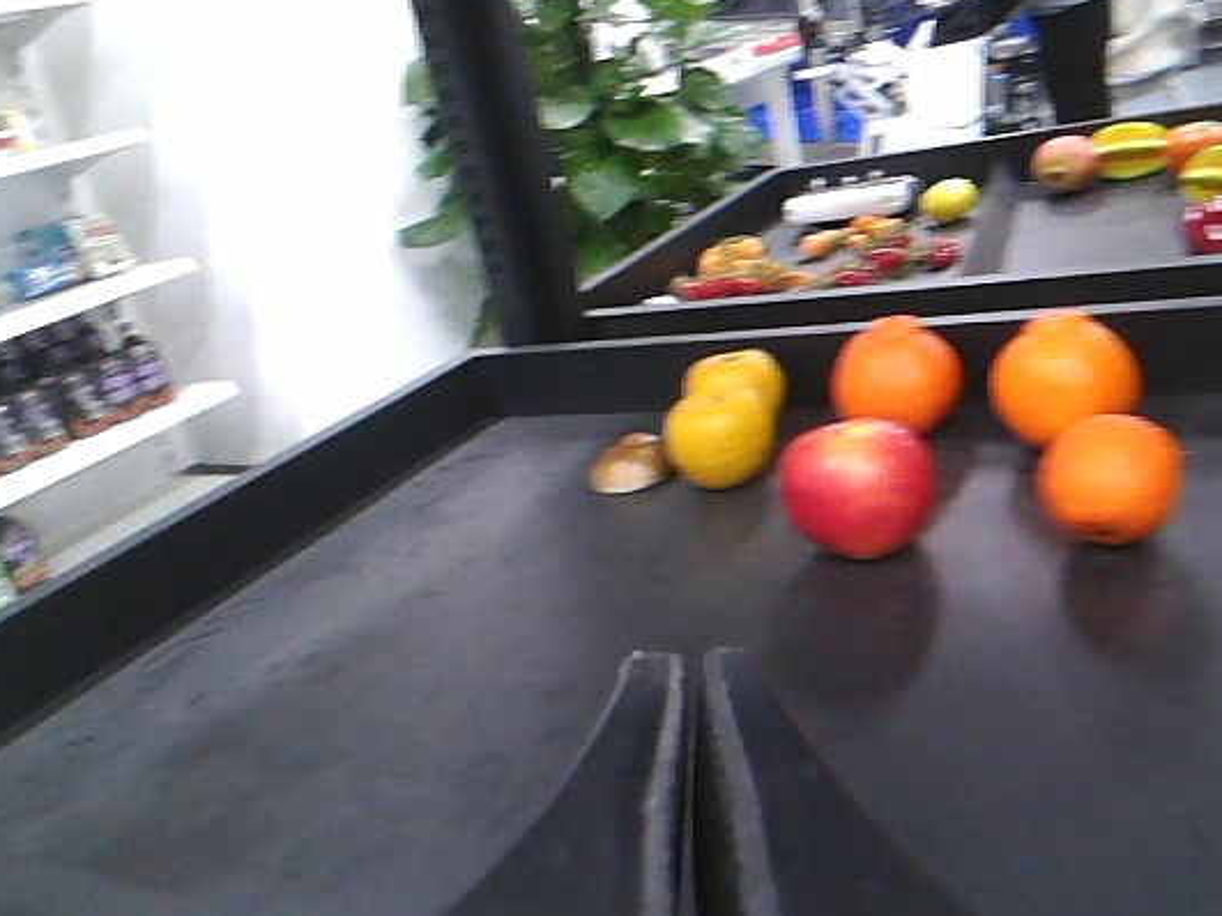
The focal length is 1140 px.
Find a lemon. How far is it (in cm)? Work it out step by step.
Pixel: (721, 429)
Edges: (663, 438), (774, 438)
Size in the image = 774 − 663 = 111 px
True size ≈ 8.6 cm
Depth = focal length × true size ÷ size in the image = 1140 × 8.6 ÷ 111 = 88.3 cm
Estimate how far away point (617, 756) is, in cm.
9.4
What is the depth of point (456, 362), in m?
1.148
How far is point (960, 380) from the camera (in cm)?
89.7
